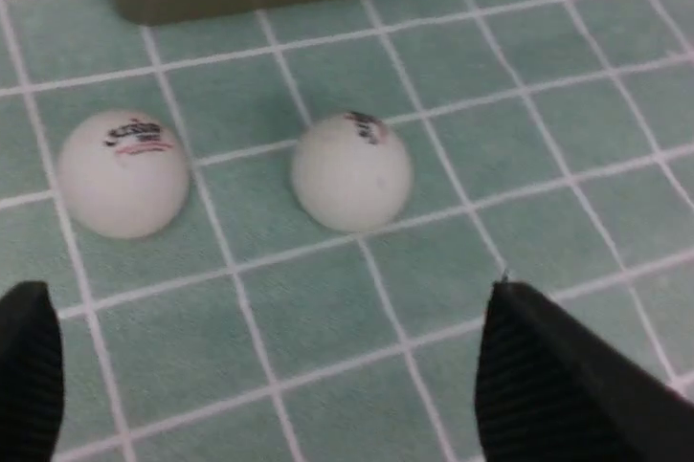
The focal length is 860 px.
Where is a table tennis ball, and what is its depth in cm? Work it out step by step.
Pixel: (122, 164)
Edges: (59, 181), (188, 167)
Size in the image = √((188 − 59)² + (181 − 167)²) = 130 px
Real size ≈ 3.9 cm
Depth = focal length × real size ÷ size in the image = 860 × 3.9 ÷ 130 = 25.8 cm
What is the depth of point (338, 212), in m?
0.27
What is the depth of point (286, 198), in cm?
29.5
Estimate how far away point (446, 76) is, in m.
0.34
